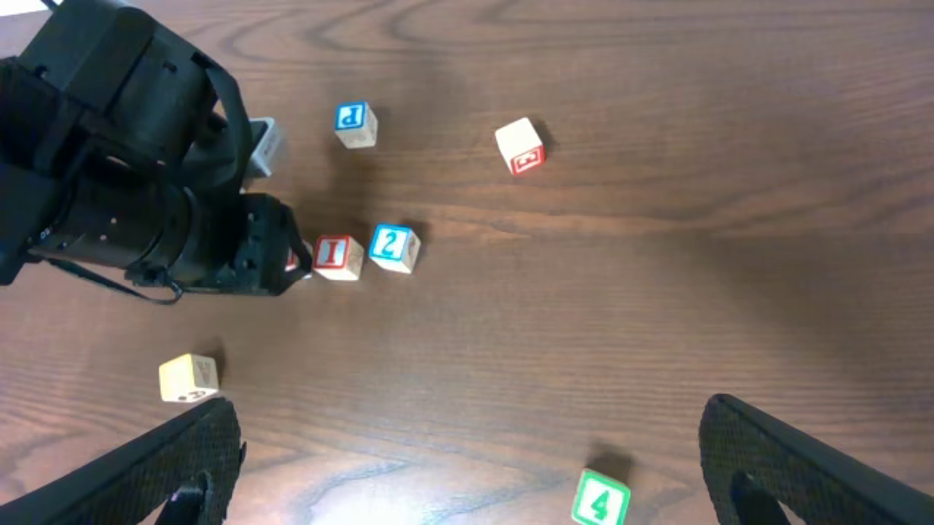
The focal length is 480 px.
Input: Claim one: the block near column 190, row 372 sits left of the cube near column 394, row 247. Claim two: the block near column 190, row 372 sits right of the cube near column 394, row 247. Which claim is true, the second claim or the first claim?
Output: the first claim
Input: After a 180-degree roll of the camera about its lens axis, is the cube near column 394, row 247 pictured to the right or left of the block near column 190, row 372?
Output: left
